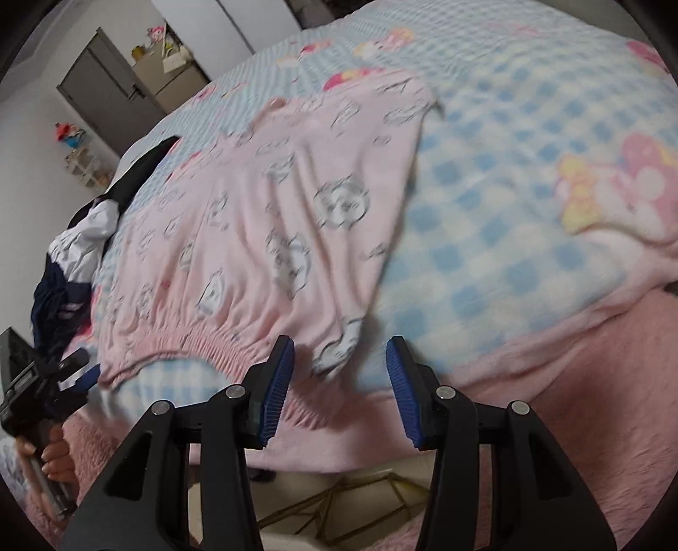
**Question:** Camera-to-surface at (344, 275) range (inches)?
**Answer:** That's 5in.

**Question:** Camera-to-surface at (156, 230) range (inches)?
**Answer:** That's 11in.

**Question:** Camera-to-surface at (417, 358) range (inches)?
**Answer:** That's 4in.

